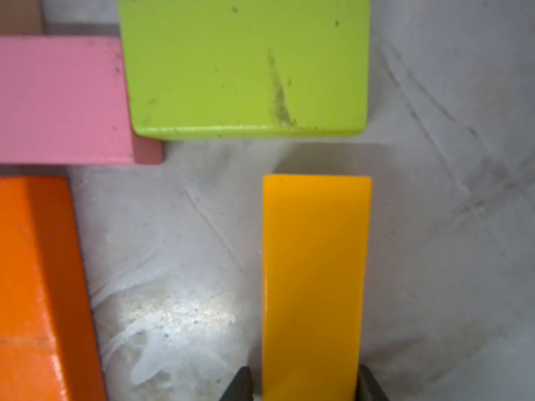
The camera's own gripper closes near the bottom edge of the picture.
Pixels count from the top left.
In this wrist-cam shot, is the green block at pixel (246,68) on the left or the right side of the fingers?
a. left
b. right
a.

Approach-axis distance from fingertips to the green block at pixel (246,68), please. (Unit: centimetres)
1.3 centimetres.

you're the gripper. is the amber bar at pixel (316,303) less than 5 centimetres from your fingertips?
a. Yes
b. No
a.

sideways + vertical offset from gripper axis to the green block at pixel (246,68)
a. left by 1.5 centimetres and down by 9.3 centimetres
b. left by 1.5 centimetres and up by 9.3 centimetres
b.

